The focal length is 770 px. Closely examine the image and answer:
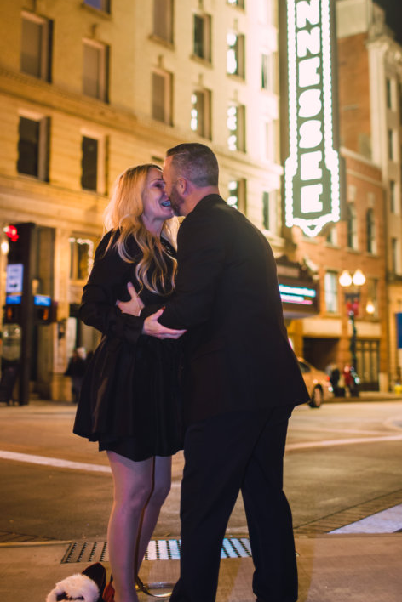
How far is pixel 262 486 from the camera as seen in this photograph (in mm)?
3303

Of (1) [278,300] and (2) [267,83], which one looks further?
(2) [267,83]

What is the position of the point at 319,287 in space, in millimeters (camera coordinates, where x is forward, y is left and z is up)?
(39313, -6105, 681)

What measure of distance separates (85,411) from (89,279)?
589 mm

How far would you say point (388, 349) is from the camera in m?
46.3

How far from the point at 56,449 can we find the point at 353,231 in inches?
1421

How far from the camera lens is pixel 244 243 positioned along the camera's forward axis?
3.29 metres

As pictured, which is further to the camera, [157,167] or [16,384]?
[16,384]

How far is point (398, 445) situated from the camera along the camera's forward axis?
38.3 ft

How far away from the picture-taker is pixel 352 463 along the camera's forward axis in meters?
9.57

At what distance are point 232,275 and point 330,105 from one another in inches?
1180

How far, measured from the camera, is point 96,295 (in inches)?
137

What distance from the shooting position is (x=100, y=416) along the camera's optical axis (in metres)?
3.32

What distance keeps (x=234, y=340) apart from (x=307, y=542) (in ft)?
8.02

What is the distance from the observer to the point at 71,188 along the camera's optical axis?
2604 cm

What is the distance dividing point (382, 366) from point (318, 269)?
8722 mm

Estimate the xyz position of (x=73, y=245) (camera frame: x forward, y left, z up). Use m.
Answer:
(26.41, 4.35, 1.92)

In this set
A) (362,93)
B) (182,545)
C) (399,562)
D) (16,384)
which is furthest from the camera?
(362,93)

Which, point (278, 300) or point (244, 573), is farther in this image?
point (244, 573)

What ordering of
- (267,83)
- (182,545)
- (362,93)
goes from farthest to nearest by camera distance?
(362,93)
(267,83)
(182,545)

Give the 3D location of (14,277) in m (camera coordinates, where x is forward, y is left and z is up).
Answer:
(20.85, 5.02, 0.64)

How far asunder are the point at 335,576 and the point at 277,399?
1557 millimetres

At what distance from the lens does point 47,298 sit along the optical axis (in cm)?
2339
